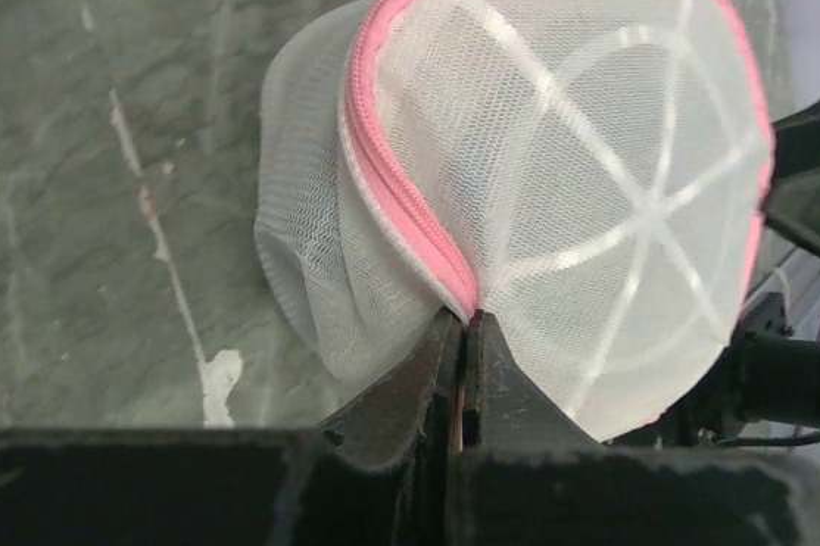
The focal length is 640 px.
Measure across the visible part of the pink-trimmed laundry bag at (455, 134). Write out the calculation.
Physical size ≈ 16.4 cm
Opposite edges: (264, 90), (759, 205)
Apparent size = √((759 − 264)² + (205 − 90)²) = 508 px
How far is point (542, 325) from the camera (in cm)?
16.0
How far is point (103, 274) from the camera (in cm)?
17.5
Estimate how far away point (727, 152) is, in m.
0.18
